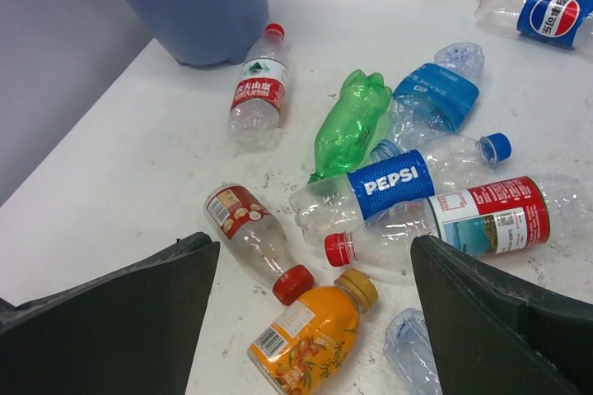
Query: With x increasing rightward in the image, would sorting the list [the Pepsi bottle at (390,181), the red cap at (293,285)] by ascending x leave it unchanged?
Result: no
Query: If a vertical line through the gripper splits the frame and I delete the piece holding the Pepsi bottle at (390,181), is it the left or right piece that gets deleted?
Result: right
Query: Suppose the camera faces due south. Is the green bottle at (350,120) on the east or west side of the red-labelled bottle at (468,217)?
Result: east
